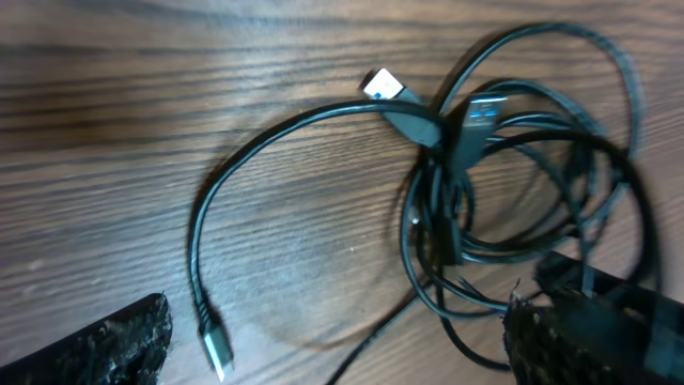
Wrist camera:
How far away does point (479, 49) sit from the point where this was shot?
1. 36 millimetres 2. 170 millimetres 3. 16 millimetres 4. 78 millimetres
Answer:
2.
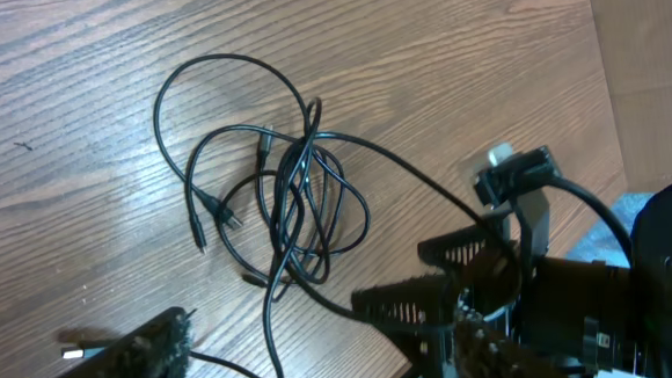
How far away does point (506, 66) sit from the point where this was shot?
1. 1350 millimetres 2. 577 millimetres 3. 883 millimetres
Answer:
2.
